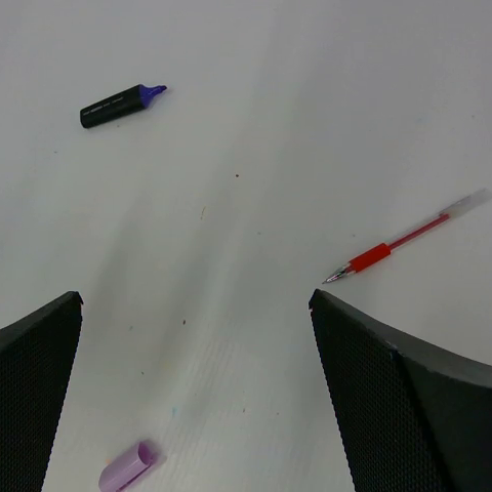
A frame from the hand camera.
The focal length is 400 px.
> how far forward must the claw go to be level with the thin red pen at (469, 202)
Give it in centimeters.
13.4 centimeters
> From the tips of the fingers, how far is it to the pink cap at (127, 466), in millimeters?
205 millimeters
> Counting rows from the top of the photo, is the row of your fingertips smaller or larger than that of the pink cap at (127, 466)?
smaller
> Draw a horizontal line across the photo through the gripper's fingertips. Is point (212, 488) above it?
no
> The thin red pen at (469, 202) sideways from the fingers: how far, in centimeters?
right 20.3 centimeters
